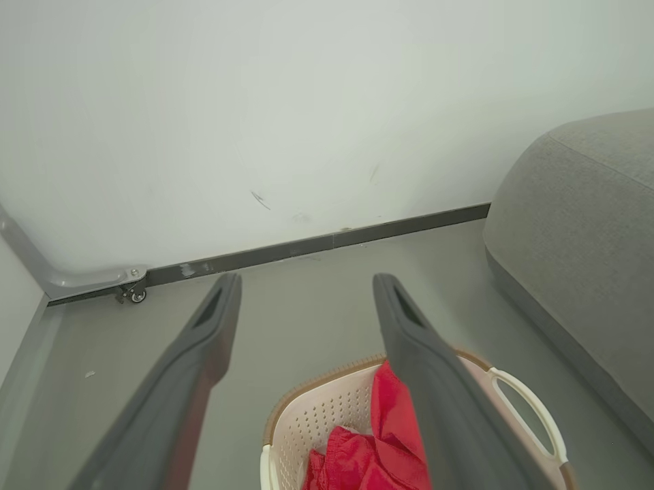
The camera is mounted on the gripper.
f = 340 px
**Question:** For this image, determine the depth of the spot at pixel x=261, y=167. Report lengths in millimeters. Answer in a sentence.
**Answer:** Its depth is about 674 mm.

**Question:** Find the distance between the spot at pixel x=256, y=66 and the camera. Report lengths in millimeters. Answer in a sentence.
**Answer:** The camera is 557 mm from the spot at pixel x=256, y=66.

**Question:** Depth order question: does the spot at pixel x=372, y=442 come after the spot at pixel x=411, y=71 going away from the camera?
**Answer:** No.

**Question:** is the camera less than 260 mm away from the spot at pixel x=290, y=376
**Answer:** No.

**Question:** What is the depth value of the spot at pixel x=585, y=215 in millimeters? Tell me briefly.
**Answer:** Estimated at 439 mm.

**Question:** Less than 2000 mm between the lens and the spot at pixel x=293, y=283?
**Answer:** Yes.

